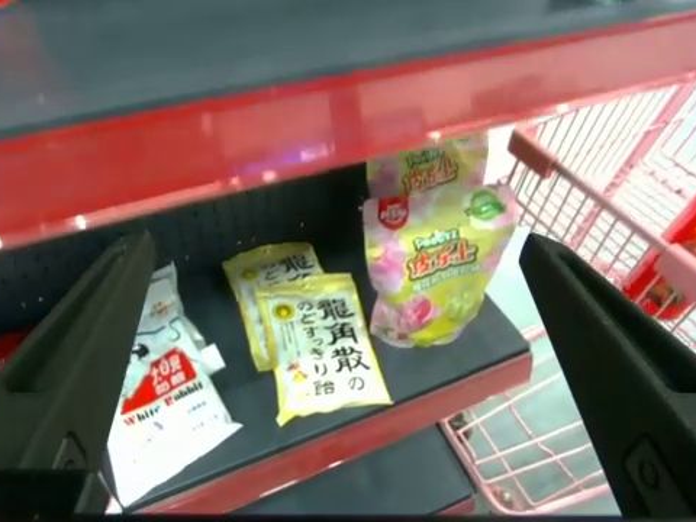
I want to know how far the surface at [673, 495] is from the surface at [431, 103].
20.1cm

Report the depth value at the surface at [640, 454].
8.8cm

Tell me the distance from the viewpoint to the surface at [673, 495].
8.0cm

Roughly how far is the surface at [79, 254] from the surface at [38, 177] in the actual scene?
43.1cm

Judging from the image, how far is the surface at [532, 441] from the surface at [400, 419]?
59.7cm

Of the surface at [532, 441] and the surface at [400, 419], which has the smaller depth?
the surface at [400, 419]

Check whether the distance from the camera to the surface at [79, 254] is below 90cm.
yep

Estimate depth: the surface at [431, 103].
24.4cm

